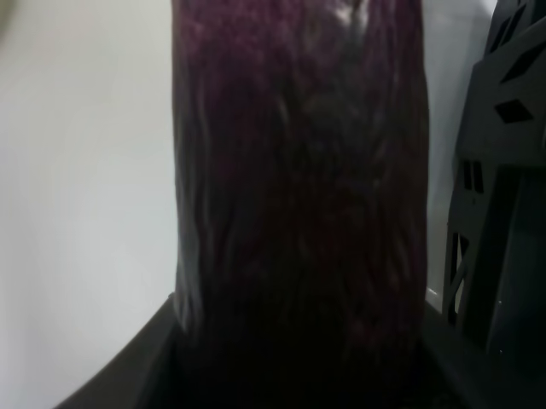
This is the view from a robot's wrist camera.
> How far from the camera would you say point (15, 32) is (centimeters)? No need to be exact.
24 cm
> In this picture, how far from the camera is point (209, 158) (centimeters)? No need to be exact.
7 cm
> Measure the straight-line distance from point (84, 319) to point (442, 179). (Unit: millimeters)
339 mm
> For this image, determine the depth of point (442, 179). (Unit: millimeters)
482 mm
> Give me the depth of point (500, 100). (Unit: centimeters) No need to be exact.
37 cm
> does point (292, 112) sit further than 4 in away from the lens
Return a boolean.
False
